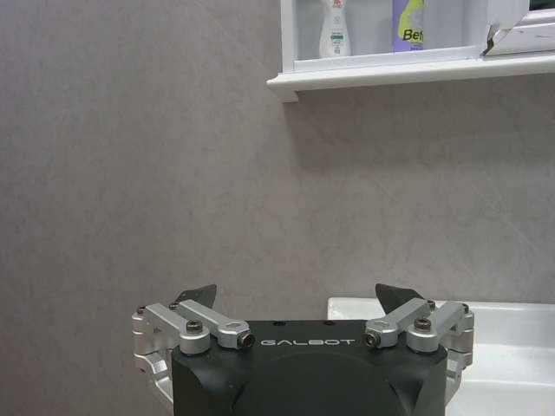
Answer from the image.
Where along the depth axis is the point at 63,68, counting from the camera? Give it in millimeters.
682 mm.
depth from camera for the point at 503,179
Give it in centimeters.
56.2 cm.
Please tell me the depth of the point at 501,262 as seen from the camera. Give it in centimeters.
58.2 cm.
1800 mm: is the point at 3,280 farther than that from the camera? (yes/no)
No.
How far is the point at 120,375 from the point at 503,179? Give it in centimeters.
86.9 cm.
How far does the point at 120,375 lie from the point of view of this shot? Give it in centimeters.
76.2 cm.
